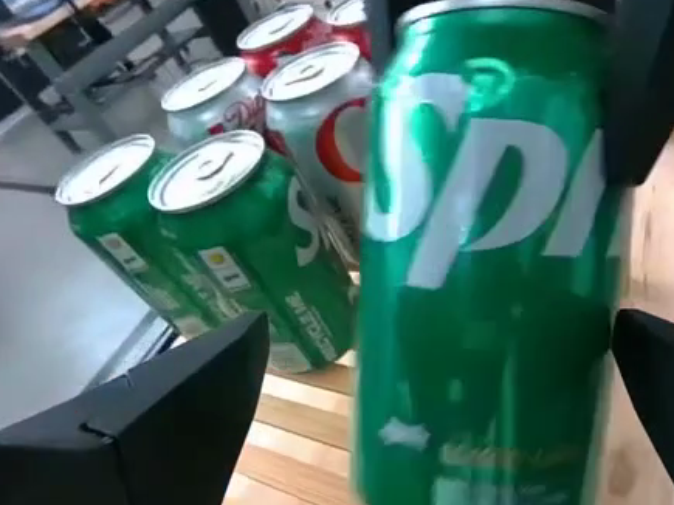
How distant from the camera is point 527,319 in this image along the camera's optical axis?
3.58 inches

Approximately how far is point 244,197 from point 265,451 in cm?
13.8

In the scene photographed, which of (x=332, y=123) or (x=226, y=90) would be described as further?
(x=226, y=90)

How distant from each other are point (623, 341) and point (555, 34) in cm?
6.2

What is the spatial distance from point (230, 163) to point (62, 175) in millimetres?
3832

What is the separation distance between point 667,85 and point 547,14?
0.026 m

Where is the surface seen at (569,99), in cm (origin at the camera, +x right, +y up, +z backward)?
(4.3, 2.8, -8.8)

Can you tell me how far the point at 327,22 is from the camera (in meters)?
0.306

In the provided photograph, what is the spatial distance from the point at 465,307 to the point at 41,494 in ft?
0.222

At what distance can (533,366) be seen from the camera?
9.1 cm

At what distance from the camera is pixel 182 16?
385.3 cm

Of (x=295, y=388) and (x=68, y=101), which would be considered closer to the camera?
(x=295, y=388)

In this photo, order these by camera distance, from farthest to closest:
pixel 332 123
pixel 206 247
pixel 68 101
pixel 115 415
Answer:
pixel 68 101
pixel 332 123
pixel 206 247
pixel 115 415

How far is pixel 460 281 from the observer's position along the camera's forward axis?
0.304 feet

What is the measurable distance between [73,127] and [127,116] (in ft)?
1.158

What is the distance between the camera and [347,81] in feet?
0.799

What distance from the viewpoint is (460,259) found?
3.63 inches

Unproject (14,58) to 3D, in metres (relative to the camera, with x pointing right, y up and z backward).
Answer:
(-1.964, 1.198, -3.315)

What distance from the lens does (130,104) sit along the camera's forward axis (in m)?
3.947

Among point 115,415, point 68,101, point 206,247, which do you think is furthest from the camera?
point 68,101

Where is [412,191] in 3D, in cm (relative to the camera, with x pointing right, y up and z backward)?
(1.5, 1.2, -9.5)

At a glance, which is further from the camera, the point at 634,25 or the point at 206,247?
the point at 206,247

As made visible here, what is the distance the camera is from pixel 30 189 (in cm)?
362.9
